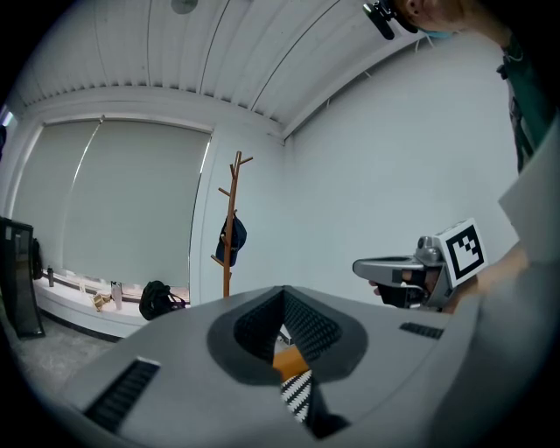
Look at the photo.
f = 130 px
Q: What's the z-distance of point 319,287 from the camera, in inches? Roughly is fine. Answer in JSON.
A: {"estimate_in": 45}
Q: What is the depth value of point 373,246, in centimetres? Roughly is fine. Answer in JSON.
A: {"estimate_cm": 83}
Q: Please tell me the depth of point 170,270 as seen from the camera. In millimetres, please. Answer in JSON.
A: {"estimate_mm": 1058}
